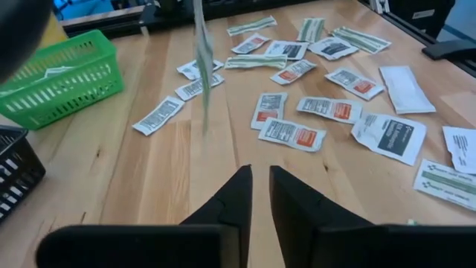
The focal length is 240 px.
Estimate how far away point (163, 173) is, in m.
0.229
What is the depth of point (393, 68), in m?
0.293
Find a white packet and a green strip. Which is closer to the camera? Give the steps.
White packet: at (283, 132), depth ~ 24.4 cm
Green strip: at (457, 184), depth ~ 18.2 cm
Compare the depths: 18.2 < 24.4
Closer to the camera: green strip
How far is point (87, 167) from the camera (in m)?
0.248
